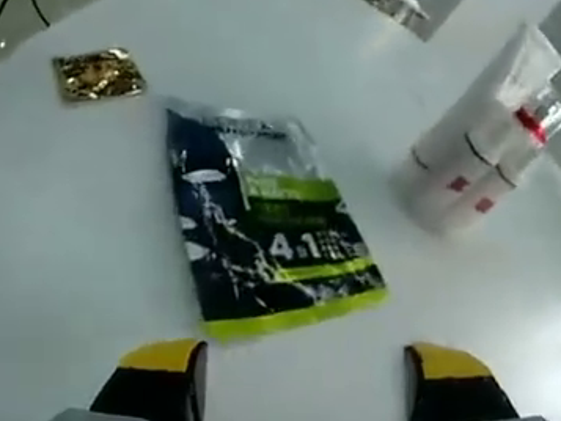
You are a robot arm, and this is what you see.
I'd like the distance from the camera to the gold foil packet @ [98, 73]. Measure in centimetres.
Roughly 20 centimetres from the viewpoint.

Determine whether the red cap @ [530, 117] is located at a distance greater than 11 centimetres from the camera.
yes

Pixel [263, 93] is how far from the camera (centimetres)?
Roughly 28 centimetres.

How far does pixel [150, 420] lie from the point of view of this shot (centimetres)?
Somewhere near 7 centimetres.

